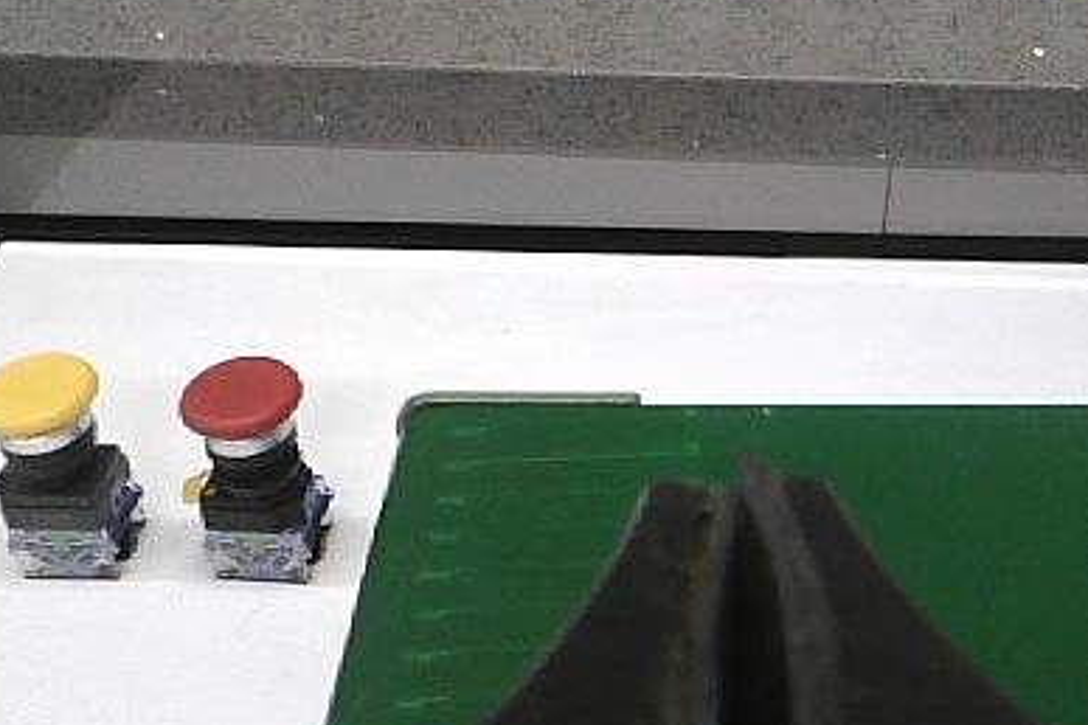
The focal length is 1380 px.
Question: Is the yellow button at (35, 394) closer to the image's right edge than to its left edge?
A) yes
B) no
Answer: B

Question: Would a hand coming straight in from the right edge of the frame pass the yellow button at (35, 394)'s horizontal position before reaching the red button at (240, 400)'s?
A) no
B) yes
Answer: A

